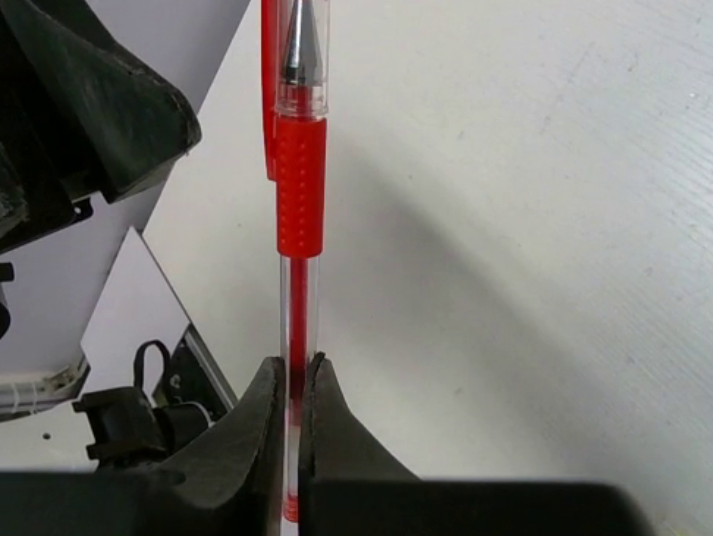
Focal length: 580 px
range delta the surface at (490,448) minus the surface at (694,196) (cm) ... 6.6
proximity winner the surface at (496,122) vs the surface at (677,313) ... surface at (677,313)
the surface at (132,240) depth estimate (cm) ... 75.0
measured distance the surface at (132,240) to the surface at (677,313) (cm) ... 63.6
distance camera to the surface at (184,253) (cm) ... 67.4
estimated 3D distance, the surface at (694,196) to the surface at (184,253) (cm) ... 52.0
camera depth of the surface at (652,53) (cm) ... 36.3
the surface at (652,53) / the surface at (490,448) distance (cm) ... 27.4
